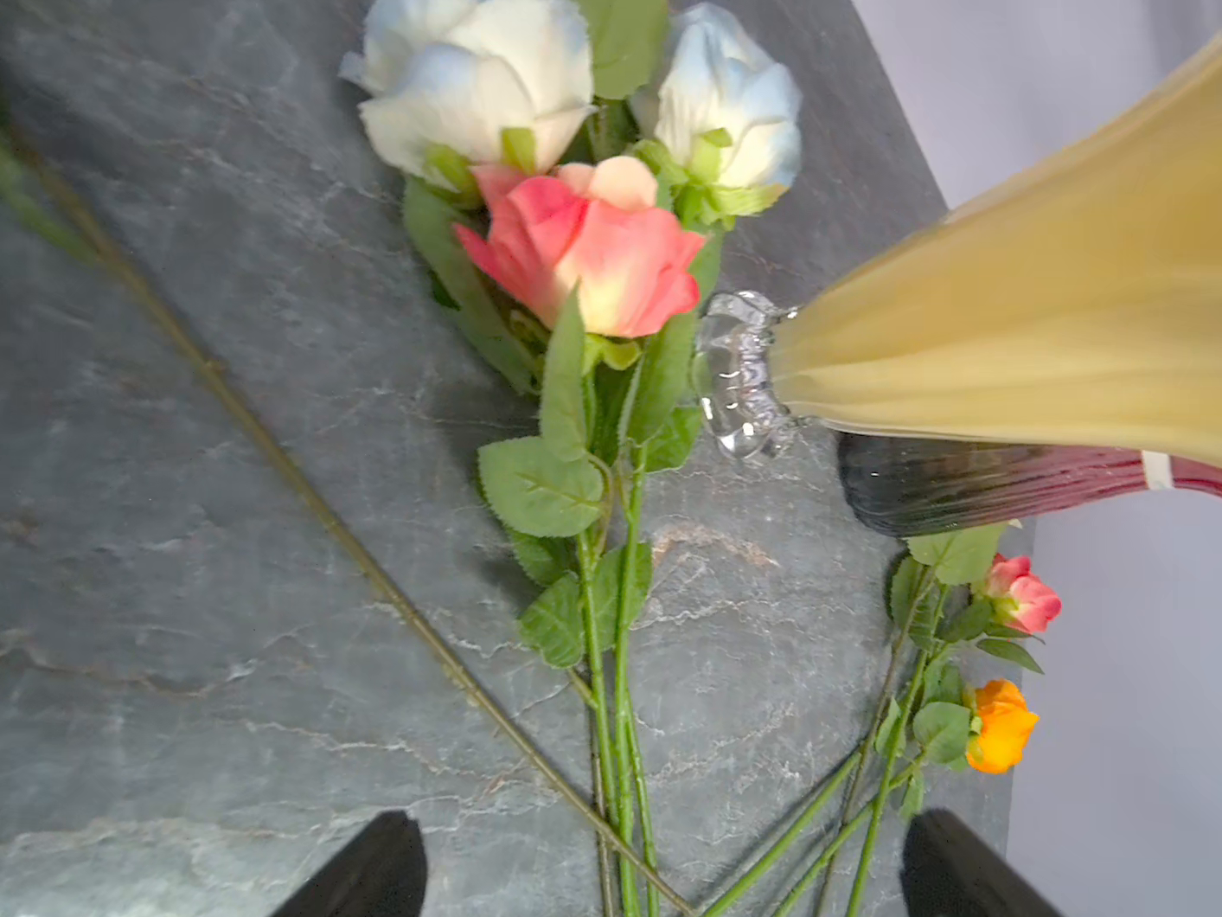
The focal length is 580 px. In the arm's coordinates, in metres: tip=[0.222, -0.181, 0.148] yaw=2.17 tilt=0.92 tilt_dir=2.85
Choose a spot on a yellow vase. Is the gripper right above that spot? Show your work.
Yellow vase: pixel (1140, 300)
Going straight down, the gripper lands at: (358, 695)
Gap right in the image: about 0.145 m
Gap up in the image: about 0.109 m
Image right, in the arm's axes = (cos(yaw), sin(yaw)) = (cos(2.17), sin(2.17)) = (-0.564, 0.826)
Image up, in the arm's axes = (-sin(yaw), cos(yaw)) = (-0.826, -0.564)
Move = gap right * image right + gap up * image up = 0.145 * (-0.564, 0.826) + 0.109 * (-0.826, -0.564) = (-0.172, 0.058) m
New position = tip + move = (0.222, -0.181) + (-0.172, 0.058) = (0.050, -0.123) m
Distance to move = sqrt((-0.172)^2 + 0.058^2) = 0.182 m
Lined up (within 0.02 m)? 0.182 >= 0.02, so no
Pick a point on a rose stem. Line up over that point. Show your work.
Rose stem: pixel (67, 200)
Going straight down, the gripper lands at: (358, 695)
Gap right in the image: about -0.071 m
Gap up in the image: about 0.127 m
Image right, in the arm's axes = (cos(yaw), sin(yaw)) = (cos(2.17), sin(2.17)) = (-0.564, 0.826)
Image up, in the arm's axes = (-sin(yaw), cos(yaw)) = (-0.826, -0.564)
Move = gap right * image right + gap up * image up = -0.071 * (-0.564, 0.826) + 0.127 * (-0.826, -0.564) = (-0.065, -0.130) m
New position = tip + move = (0.222, -0.181) + (-0.065, -0.130) = (0.157, -0.311) m
Distance to move = sqrt((-0.065)^2 + (-0.130)^2) = 0.145 m
Already lined up (within 0.02 m)? 0.145 >= 0.02, so no
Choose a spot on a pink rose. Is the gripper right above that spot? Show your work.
Pink rose: pixel (580, 225)
Going straight down, the gripper lands at: (358, 695)
Gap right in the image: about 0.047 m
Gap up in the image: about 0.143 m
Image right, in the arm's axes = (cos(yaw), sin(yaw)) = (cos(2.17), sin(2.17)) = (-0.564, 0.826)
Image up, in the arm's axes = (-sin(yaw), cos(yaw)) = (-0.826, -0.564)
Move = gap right * image right + gap up * image up = 0.047 * (-0.564, 0.826) + 0.143 * (-0.826, -0.564) = (-0.145, -0.042) m
New position = tip + move = (0.222, -0.181) + (-0.145, -0.042) = (0.077, -0.223) m
Distance to move = sqrt((-0.145)^2 + (-0.042)^2) = 0.151 m
Lined up (within 0.02 m)? 0.151 >= 0.02, so no
